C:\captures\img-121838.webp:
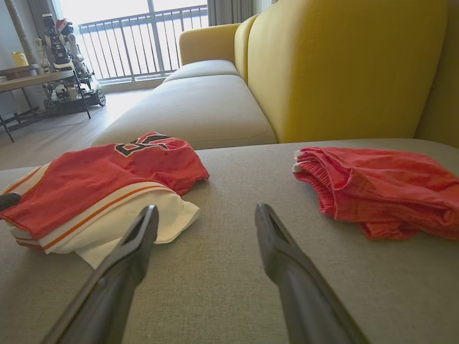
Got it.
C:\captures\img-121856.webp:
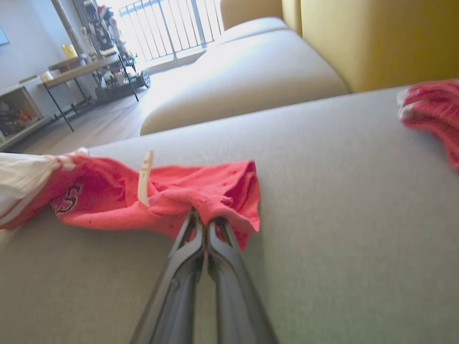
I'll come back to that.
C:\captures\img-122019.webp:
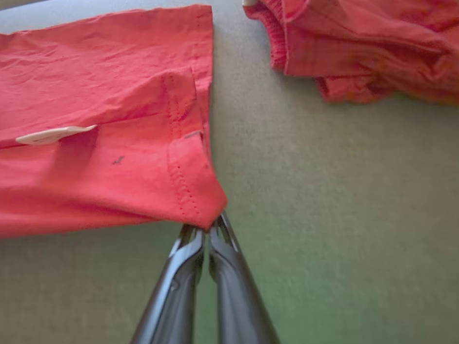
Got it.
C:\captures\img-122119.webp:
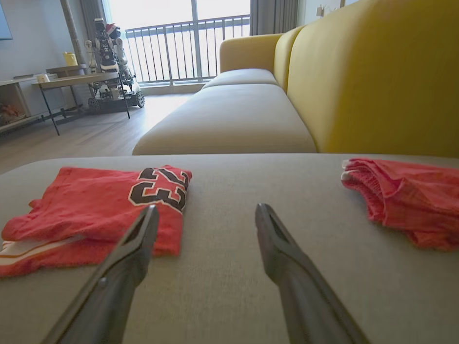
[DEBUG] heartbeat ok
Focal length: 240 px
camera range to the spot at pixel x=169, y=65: 3989 millimeters
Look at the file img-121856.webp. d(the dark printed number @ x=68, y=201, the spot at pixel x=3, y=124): 2602 millimeters
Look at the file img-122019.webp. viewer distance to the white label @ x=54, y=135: 153 millimeters
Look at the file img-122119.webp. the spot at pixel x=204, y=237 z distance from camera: 274 millimeters
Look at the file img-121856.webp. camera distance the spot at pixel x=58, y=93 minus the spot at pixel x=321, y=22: 1573 millimeters
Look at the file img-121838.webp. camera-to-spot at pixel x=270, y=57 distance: 813 millimeters
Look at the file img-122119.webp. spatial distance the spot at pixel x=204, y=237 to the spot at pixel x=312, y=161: 272 millimeters
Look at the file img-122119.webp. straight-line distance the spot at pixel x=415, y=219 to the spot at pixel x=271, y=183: 176 millimeters
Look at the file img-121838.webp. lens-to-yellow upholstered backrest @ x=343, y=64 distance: 561 millimeters
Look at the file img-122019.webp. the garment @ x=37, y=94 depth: 186 millimeters
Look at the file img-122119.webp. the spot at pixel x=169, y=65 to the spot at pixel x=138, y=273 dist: 4401 millimeters
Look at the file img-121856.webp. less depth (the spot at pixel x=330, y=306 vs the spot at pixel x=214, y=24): the spot at pixel x=330, y=306
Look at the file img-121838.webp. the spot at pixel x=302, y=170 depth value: 320 millimeters
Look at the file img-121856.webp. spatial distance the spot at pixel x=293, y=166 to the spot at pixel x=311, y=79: 455 millimeters
